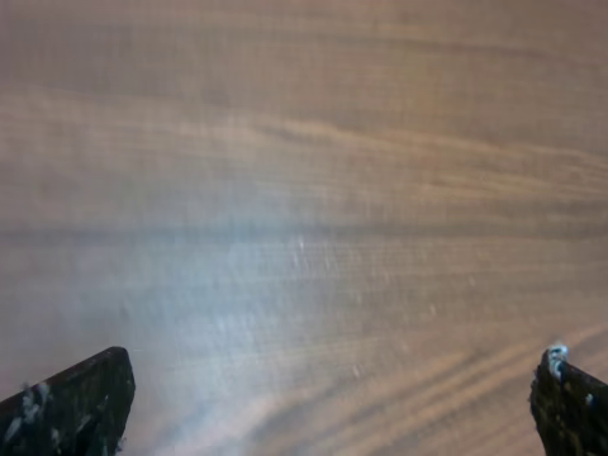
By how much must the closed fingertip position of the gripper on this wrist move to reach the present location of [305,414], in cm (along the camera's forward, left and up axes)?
(12.1, 0.6, -6.4)

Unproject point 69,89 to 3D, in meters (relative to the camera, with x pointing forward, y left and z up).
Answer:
(0.228, 0.124, 0.074)

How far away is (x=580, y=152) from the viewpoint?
383 mm

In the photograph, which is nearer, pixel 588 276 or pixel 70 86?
pixel 70 86

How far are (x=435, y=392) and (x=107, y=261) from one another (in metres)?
0.20

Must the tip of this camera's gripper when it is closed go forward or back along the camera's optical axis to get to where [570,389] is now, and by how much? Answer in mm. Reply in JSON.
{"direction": "back", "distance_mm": 18}

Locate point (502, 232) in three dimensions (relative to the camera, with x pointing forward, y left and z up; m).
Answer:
(0.309, -0.155, -0.003)

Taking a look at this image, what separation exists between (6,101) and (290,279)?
0.17m

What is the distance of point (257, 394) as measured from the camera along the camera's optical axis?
0.692ft

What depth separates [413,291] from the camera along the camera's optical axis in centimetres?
26.3

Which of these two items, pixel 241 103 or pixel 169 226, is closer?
pixel 169 226

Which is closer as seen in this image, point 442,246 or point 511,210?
point 442,246

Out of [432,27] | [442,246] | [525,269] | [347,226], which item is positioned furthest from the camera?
[432,27]

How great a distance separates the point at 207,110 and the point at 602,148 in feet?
1.30

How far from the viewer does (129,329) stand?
201mm

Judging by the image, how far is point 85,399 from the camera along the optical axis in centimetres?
8.2

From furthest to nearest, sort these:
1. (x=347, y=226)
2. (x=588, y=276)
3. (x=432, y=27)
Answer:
(x=432, y=27), (x=588, y=276), (x=347, y=226)

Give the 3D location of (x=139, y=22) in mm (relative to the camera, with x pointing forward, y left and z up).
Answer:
(256, 99, 125)

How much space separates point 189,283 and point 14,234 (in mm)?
80

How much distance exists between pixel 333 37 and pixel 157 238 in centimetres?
20.2

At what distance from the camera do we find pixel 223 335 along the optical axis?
0.704ft

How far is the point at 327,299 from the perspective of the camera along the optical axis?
0.789 ft

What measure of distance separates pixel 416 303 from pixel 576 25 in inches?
17.28

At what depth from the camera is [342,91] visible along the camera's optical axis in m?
0.30

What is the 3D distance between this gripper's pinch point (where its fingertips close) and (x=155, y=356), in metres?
0.13

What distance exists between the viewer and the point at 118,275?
0.679ft

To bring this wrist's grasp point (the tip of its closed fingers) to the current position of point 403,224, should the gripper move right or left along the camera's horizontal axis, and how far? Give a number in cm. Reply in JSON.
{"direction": "right", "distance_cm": 6.1}
